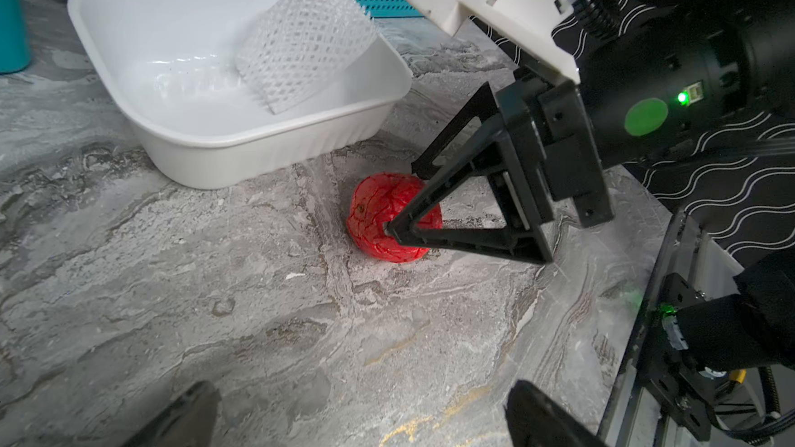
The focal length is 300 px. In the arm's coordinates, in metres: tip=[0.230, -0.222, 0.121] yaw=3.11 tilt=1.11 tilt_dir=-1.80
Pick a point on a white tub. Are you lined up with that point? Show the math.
White tub: pixel (161, 28)
Going straight down, the gripper lands at: (299, 426)
Offset right in the picture ≈ -0.151 m
Offset up in the picture ≈ 0.260 m
Picture right, in the arm's axes = (cos(yaw), sin(yaw)) = (cos(3.11), sin(3.11)) = (-1.000, 0.032)
Picture up, in the arm's axes = (-sin(yaw), cos(yaw)) = (-0.032, -1.000)
Move = offset right × picture right + offset up × picture up = -0.151 × (-1.000, 0.032) + 0.260 × (-0.032, -1.000) = (0.143, -0.265) m
Goal = tip + move = (0.230, -0.222) + (0.143, -0.265) = (0.373, -0.487) m
Length of the move = √(0.143² + (-0.265)²) = 0.301 m
Lined up (within 0.02 m)? 0.301 ≥ 0.02, so no
